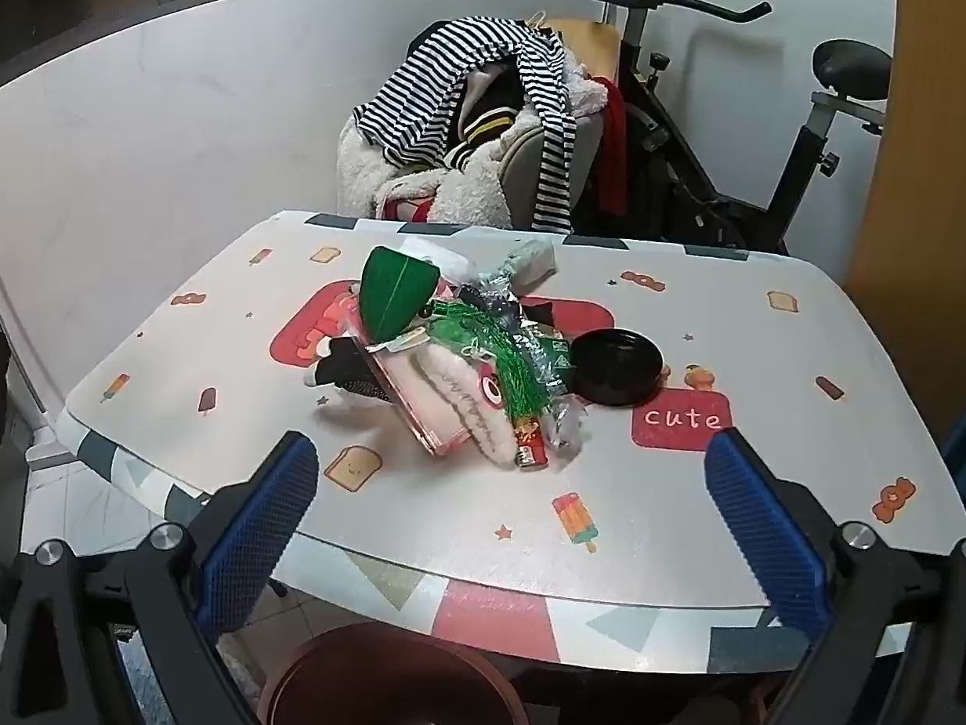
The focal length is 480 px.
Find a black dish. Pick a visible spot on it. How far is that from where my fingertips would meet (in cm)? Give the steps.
Where the fingertips would meet: at (517, 435), depth ≈ 12.9 cm
Black dish: at (619, 367), depth ≈ 44.1 cm
Ahead = object depth − fingertip depth = 44.1 − 12.9 = 31.2 cm
Right of the fingertips ≈ 9.7 cm
Down from the fingertips ≈ 2.4 cm
Distance = √(ahead² + right² + down²) = √(31.2² + 9.7² + 2.4²) = 32.8 cm
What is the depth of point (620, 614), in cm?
26.2
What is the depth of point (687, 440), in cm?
38.2
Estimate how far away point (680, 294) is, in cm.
57.7
